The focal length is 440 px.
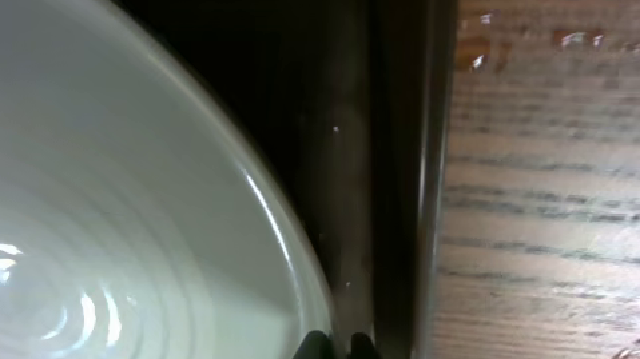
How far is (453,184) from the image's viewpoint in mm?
90

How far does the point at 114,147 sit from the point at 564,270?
0.103 meters

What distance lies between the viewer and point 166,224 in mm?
102

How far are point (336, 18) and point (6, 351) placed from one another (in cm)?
13.9

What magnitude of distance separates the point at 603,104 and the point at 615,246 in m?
0.032

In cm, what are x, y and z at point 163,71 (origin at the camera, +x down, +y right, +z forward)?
(-2.1, -3.1, 8.7)

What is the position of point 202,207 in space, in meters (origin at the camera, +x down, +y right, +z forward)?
(0.006, -0.026, 0.098)

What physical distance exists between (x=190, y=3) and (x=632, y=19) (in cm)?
7.7

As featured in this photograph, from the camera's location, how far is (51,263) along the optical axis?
11.5cm

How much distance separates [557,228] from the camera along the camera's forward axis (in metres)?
0.090

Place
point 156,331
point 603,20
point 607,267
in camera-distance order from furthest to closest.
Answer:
point 156,331
point 607,267
point 603,20

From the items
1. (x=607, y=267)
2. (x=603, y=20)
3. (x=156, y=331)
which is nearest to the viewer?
(x=603, y=20)

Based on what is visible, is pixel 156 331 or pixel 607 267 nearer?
pixel 607 267

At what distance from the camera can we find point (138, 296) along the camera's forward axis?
0.114 m

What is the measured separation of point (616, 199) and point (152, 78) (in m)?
0.096

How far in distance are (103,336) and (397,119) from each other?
0.338ft

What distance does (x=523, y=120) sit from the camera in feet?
0.265

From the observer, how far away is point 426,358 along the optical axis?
0.382 ft

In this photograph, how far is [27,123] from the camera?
97 millimetres

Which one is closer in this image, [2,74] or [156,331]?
[2,74]

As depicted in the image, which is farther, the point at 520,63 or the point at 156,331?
the point at 156,331

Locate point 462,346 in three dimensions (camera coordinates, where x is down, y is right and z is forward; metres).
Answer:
(0.044, 0.038, 0.112)

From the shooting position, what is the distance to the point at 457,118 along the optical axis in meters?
0.083
